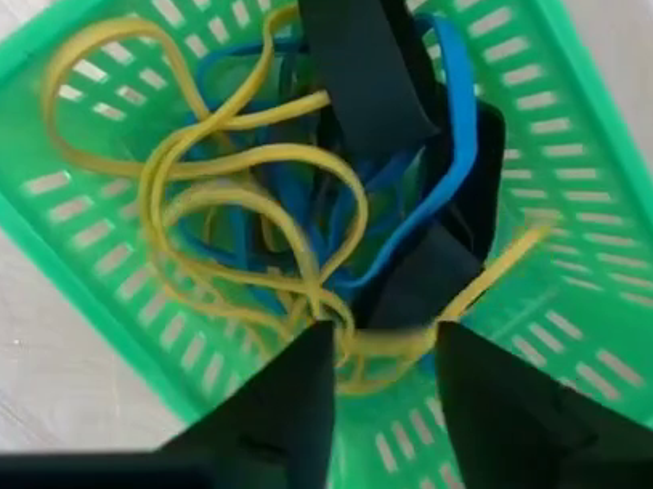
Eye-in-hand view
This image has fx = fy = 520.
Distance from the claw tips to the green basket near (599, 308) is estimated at 82 millimeters.
